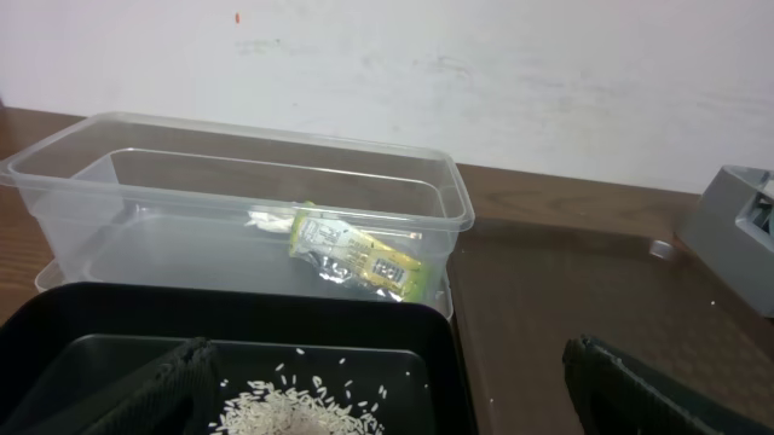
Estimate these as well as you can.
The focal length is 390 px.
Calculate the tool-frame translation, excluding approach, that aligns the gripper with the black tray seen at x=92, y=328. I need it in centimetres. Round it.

Left 21 centimetres / down 12 centimetres

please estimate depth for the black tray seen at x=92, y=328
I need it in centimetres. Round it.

About 27 centimetres

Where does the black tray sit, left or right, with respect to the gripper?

Left

